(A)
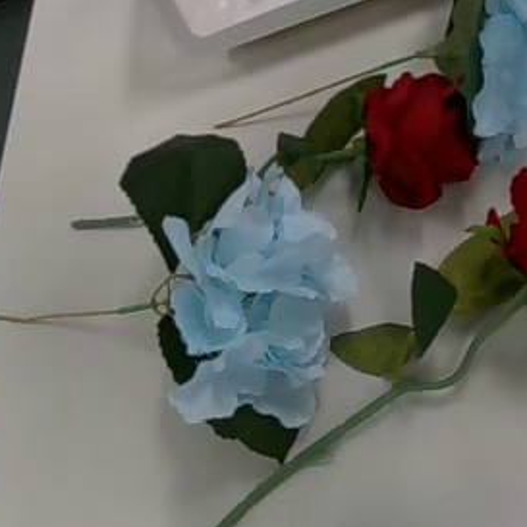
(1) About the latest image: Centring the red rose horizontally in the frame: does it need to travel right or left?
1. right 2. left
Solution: 2
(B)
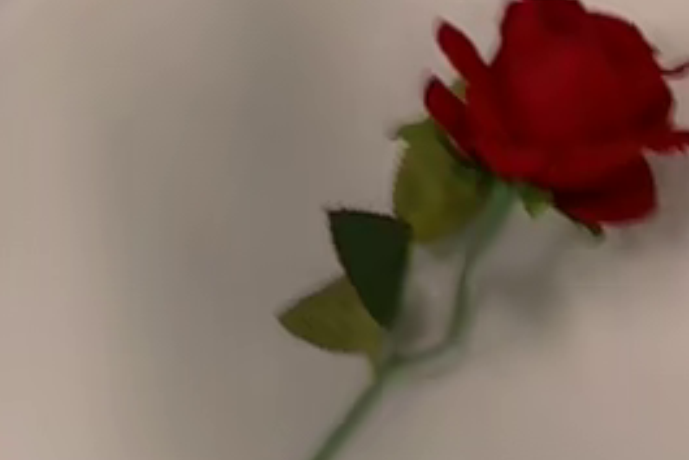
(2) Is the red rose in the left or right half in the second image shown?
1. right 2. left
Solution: 1
